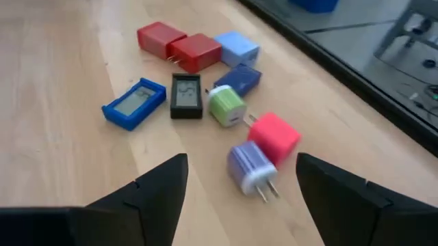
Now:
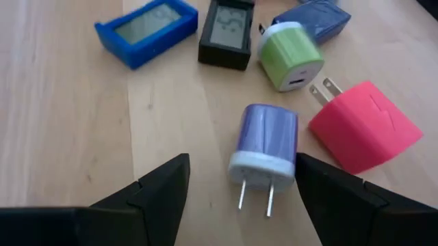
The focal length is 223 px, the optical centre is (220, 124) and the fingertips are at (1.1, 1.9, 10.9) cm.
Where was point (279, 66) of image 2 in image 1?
[221, 112]
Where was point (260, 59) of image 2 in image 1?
[209, 109]
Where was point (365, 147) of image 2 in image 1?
[274, 149]
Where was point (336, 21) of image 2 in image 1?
[253, 78]
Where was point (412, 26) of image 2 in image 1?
[303, 71]
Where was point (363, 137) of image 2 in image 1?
[271, 143]
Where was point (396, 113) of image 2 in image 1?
[286, 126]
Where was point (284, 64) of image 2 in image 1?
[223, 111]
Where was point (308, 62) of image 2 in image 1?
[236, 107]
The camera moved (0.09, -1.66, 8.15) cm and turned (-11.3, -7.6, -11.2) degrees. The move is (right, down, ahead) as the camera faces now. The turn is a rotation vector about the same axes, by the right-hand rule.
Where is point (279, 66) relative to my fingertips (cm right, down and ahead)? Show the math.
In image 1: (221, 112)
Lens distortion: small
Corrected for the turn = (221, 112) rotated by (11.3, 7.6, 11.2) degrees = (258, 70)
Parallax in x = 258 − 279 = -21 px
Pixels from centre = 258 − 220 = 38 px
Depth = (focal length × move right − pixels from centre × move ahead) ÷ parallax = (223 × 0.09 − 38 × 8.15) ÷ (-21) = (20.07 − 309.7) ÷ (-21) = -289.63 ÷ (-21) = 13.8 cm
Right of the camera = (x − centre x) × depth ÷ focal length = (279 − 220) × 13.8 ÷ 223 = 3.7 cm
Down from the camera = (y − centre y) × depth ÷ focal length = (66 − 124) × 13.8 ÷ 223 = -3.6 cm
From the fingertips = (right, down, depth) − fingertips = (3.7, -3.6, 13.8) − (1.1, 1.9, 10.9) = (2.6, -5.5, 2.9) cm
Between the fingers? no
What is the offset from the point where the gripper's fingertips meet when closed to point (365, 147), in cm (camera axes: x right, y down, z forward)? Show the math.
In image 1: (274, 149)
Lens distortion: small
Corrected for the turn = (274, 149) rotated by (11.3, 7.6, 11.2) degrees = (304, 119)
Parallax in x = 304 − 365 = -61 px
Pixels from centre = 304 − 220 = 84 px
Depth = (focal length × move right − pixels from centre × move ahead) ÷ parallax = (223 × 0.09 − 84 × 8.15) ÷ (-61) = (20.07 − 684.6) ÷ (-61) = -664.53 ÷ (-61) = 10.9 cm
Right of the camera = (x − centre x) × depth ÷ focal length = (365 − 220) × 10.9 ÷ 223 = 7.1 cm
Down from the camera = (y − centre y) × depth ÷ focal length = (147 − 124) × 10.9 ÷ 223 = 1.1 cm
From the fingertips = (right, down, depth) − fingertips = (7.1, 1.1, 10.9) − (1.1, 1.9, 10.9) = (6.0, -0.8, 0.0) cm
Between the fingers? no
